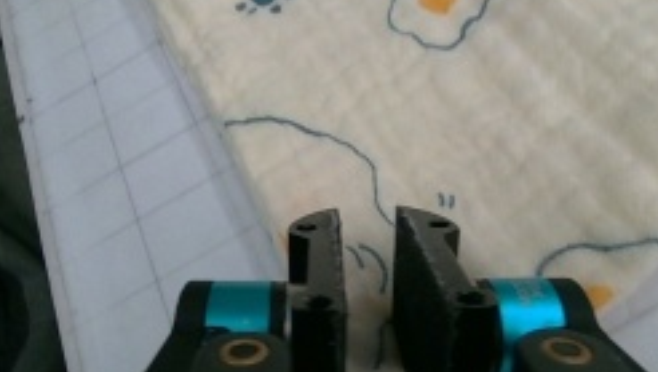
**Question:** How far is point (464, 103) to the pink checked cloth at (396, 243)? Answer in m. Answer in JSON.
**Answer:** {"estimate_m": null}

